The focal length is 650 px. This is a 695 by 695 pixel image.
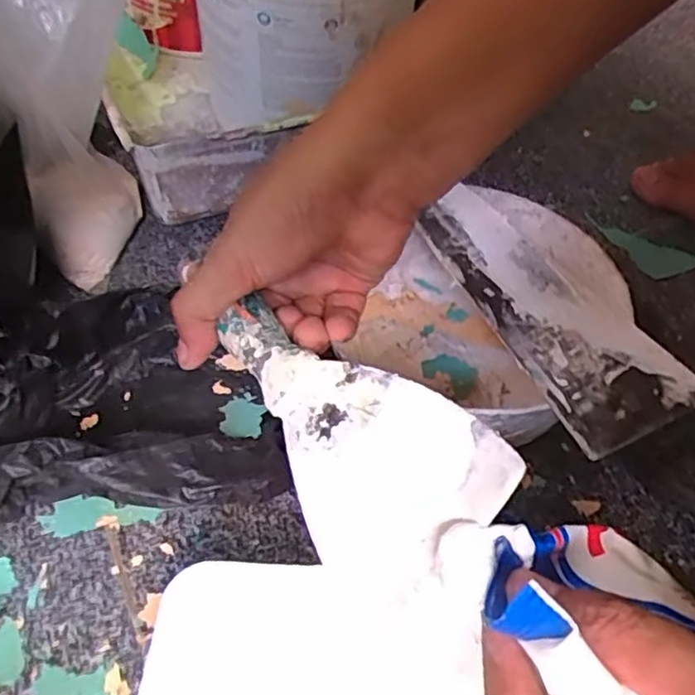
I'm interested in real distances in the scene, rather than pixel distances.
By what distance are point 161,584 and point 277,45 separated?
0.356 m

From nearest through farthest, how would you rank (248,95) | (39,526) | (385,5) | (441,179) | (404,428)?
(404,428) < (441,179) < (39,526) < (385,5) < (248,95)

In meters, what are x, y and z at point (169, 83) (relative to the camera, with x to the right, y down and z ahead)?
(-0.166, -0.246, 0.594)

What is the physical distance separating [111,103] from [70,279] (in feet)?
0.431

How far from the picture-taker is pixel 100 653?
0.328m

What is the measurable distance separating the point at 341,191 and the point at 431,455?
11.3cm

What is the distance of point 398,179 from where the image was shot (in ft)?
0.888

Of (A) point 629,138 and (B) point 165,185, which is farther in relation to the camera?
(A) point 629,138

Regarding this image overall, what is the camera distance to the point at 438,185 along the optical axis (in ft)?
0.927

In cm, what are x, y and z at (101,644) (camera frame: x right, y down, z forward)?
(-12.1, 14.6, 33.1)

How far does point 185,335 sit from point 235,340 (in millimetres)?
24

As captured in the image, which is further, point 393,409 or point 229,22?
point 229,22

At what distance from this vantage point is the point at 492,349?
1.457 ft

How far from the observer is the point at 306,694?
305 mm

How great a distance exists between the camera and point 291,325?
11.97 inches

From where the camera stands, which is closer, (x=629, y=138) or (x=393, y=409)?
(x=393, y=409)

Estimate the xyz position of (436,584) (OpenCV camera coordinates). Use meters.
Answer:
(0.030, 0.081, 0.229)

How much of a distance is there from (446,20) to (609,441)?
0.208 m

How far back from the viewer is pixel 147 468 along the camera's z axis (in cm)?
33.0

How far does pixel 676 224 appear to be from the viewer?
0.540 m

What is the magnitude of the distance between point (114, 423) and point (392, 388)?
0.742 ft

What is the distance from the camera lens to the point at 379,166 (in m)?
0.267

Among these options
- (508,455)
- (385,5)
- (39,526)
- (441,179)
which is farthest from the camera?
(385,5)
